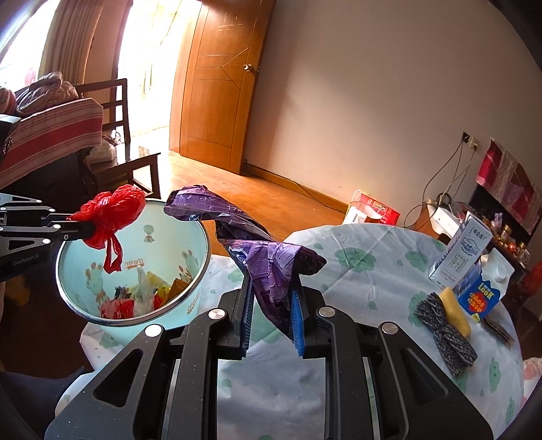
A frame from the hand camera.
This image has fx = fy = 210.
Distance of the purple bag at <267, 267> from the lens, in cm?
10.0

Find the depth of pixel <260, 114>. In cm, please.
162.9

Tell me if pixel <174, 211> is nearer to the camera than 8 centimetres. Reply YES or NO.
NO

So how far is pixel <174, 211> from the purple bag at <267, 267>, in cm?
9.3

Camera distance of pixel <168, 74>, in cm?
250.1

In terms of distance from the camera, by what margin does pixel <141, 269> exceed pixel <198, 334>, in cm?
29.4

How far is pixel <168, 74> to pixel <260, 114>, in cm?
234.5

